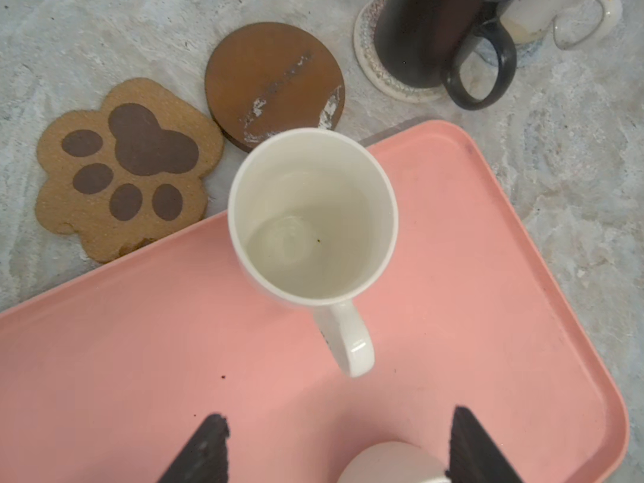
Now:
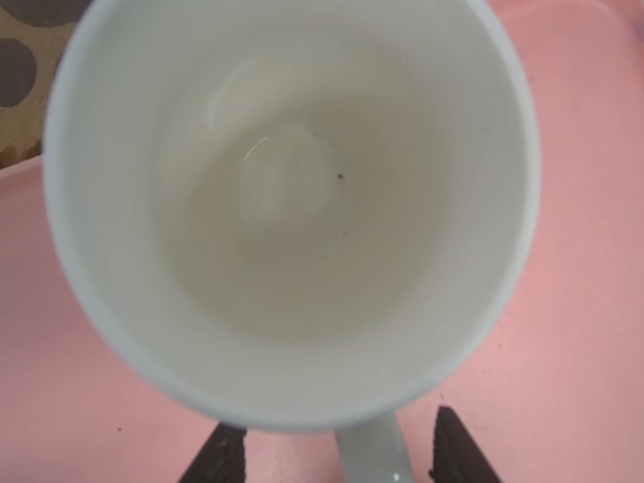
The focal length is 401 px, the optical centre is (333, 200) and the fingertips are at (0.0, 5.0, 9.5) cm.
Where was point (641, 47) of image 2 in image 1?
[471, 157]
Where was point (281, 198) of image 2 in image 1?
[287, 253]
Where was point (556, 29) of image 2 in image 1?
[426, 152]
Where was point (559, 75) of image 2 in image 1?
[432, 175]
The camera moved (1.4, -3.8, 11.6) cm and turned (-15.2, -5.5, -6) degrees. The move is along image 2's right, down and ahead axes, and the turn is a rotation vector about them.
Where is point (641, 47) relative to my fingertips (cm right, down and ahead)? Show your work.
In image 1: (471, 157)
Lens distortion: small
Without the rotation = (471, 157) rotated by (15.2, 5.5, 6) degrees = (536, 58)
Disparity in x = 536 − 641 = -105 px
Pixels from centre = 536 − 333 = 203 px
Depth = (focal length × move right − pixels from centre × move ahead) / disparity = (401 × 1.4 − 203 × 11.6) / (-105) = (561.4 − 2354.8) / (-105) = -1793.4 / (-105) = 17.1 cm
Right of the camera ≈ 13.2 cm
Down from the camera ≈ -6.1 cm
From the fingertips = (right, down, depth) − fingertips = (13.2, -6.1, 17.1) − (0.0, 5.0, 9.5) = (13.2, -11.1, 7.6) cm
If I closed now, would that point be between the fingertips? no
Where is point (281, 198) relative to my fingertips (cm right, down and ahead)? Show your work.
In image 1: (287, 253)
Lens distortion: small, but non-square pixels can throw off triangulation
Depth ≈ 15.5 cm
Right of the camera = (x − centre x) × depth / focal length = (281 − 333) × 15.5 / 401 = -2.0 cm
Down from the camera = (y − centre y) × depth / focal length = (198 − 200) × 15.5 / 401 = -0.1 cm
From the fingertips = (right, down, depth) − fingertips = (-2.0, -0.1, 15.5) − (0.0, 5.0, 9.5) = (-2.0, -5.1, 6.0) cm
If I closed now, would that point be between the fingertips? no
